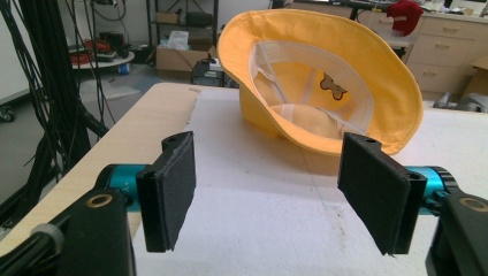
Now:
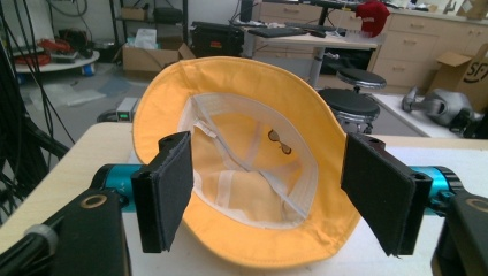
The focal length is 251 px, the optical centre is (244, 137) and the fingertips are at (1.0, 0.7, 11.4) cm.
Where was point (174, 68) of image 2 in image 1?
[244, 16]
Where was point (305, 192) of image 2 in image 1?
[361, 118]
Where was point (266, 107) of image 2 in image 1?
[323, 51]
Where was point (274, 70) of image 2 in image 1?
[331, 18]
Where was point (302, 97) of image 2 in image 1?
[358, 38]
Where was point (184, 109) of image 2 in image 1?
[251, 52]
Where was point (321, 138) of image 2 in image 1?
[377, 71]
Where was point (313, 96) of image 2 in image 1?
[370, 35]
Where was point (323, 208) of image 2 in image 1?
[380, 127]
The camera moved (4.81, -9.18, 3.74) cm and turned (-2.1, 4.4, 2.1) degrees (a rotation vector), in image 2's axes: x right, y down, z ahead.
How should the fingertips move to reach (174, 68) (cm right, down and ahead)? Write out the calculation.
Match in image 1: (244, 16)
Lens distortion: small
Without the rotation = (244, 16) rotated by (2.1, -4.4, -2.1) degrees = (220, 4)
Disparity in y = 4 − 68 = -64 px
Pixels from centre = 4 − 137 = -133 px
Depth = (focal length × move down − pixels from centre × move ahead) / disparity = (251 × (-9.18) − (-133) × 3.74) / (-64) = (-2304.18 − (-497.42)) / (-64) = -1806.76 / (-64) = 28.2 cm
Right of the camera = (x − centre x) × depth / focal length = (174 − 244) × 28.2 / 251 = -7.9 cm
Down from the camera = (y − centre y) × depth / focal length = (68 − 137) × 28.2 / 251 = -7.8 cm
Offset = (right, down, depth) − fingertips = (-7.9, -7.8, 28.2) − (1.0, 0.7, 11.4) = (-8.9, -8.5, 16.8) cm
Between the fingers? no
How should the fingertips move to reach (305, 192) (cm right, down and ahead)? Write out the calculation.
Match in image 1: (361, 118)
Lens distortion: small
Without the rotation = (361, 118) rotated by (2.1, -4.4, -2.1) degrees = (338, 106)
Disparity in y = 106 − 192 = -86 px
Pixels from centre = 106 − 137 = -31 px
Depth = (focal length × move down − pixels from centre × move ahead) / disparity = (251 × (-9.18) − (-31) × 3.74) / (-86) = (-2304.18 − (-115.94)) / (-86) = -2188.24 / (-86) = 25.4 cm
Right of the camera = (x − centre x) × depth / focal length = (305 − 244) × 25.4 / 251 = 6.2 cm
Down from the camera = (y − centre y) × depth / focal length = (192 − 137) × 25.4 / 251 = 5.6 cm
Offset = (right, down, depth) − fingertips = (6.2, 5.6, 25.4) − (1.0, 0.7, 11.4) = (5.2, 4.9, 14.0) cm
Between the fingers? no
